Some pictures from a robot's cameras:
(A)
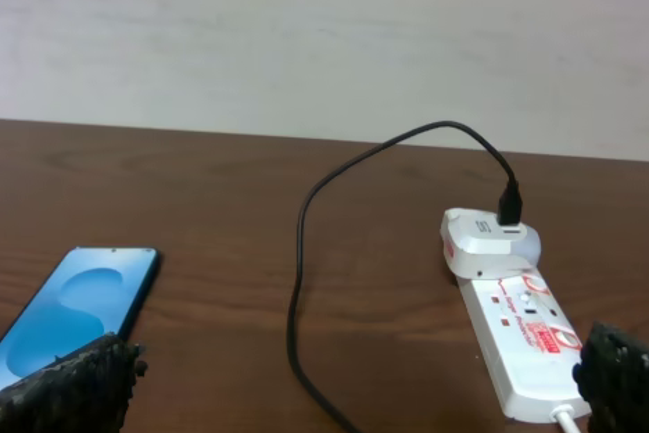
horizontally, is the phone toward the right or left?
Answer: left
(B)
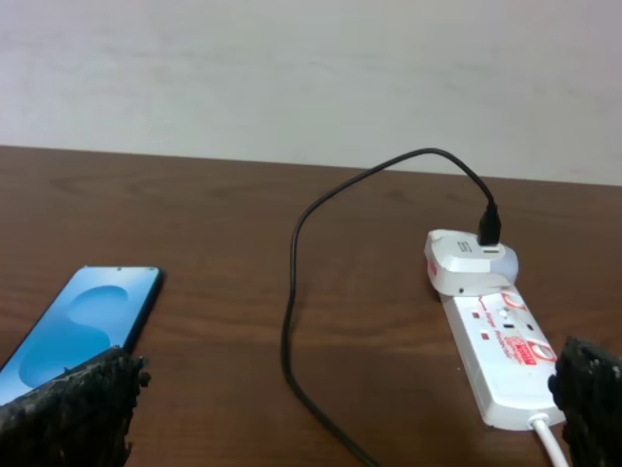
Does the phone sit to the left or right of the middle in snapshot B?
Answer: left
